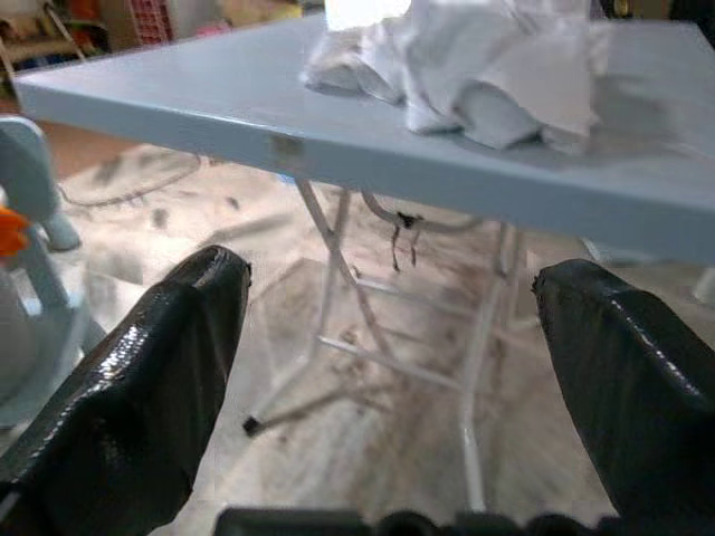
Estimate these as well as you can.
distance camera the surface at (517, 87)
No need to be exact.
0.31 m

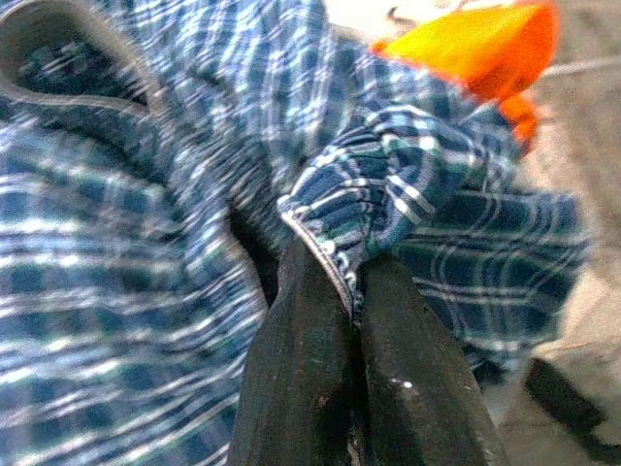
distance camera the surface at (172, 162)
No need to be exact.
0.17 m

